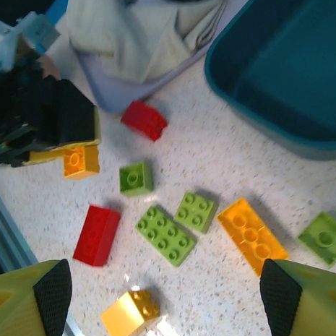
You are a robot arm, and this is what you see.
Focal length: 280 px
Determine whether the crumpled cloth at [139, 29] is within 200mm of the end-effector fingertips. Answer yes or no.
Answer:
No.
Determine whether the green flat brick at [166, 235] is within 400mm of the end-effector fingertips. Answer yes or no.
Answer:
Yes.
